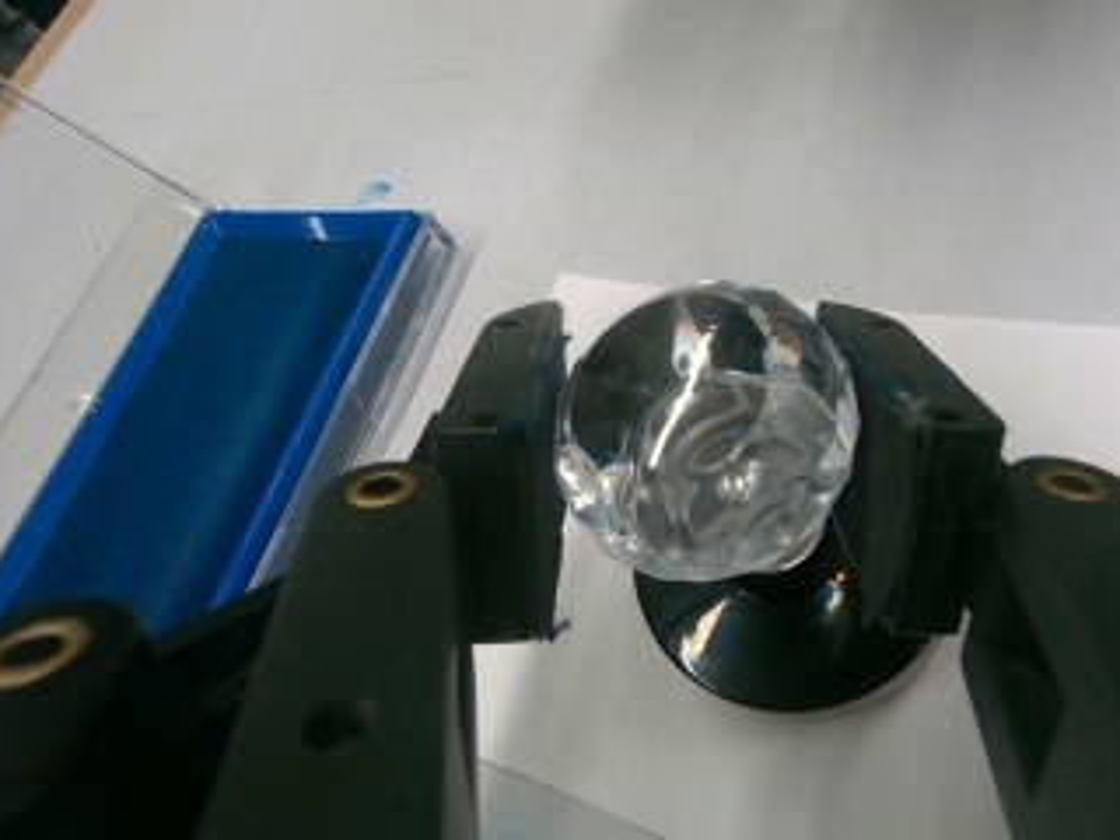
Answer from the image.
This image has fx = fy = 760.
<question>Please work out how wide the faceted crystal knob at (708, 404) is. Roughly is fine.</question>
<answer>The faceted crystal knob at (708, 404): about 1 inch.</answer>
